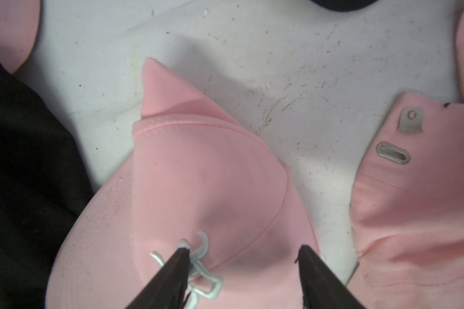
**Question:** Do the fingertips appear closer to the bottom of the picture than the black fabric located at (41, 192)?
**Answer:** Yep.

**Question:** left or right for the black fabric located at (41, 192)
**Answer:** Left!

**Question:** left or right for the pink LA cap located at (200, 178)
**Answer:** Left!

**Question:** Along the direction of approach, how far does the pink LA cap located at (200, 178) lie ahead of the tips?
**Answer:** It's 0.017 m.

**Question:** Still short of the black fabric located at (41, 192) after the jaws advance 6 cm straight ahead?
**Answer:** Nope.

